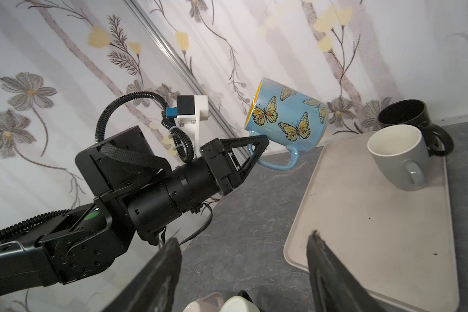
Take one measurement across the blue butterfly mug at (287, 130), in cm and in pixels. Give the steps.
Actual size ≈ 11.4 cm
Edge pixels: (247, 114), (317, 143)
Size in pixels = sqrt((317 - 247)^2 + (143 - 114)^2) = 76 px
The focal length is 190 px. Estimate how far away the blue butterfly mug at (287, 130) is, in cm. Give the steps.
Distance = focal length * actual size / size in pixels = 190 * 11.4 / 76 = 28.5 cm
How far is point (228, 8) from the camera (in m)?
0.59
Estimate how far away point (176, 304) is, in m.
0.53
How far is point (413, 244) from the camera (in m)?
0.30
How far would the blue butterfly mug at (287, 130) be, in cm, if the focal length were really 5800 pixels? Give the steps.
Distance = focal length * actual size / size in pixels = 5800 * 11.4 / 76 = 870.0 cm
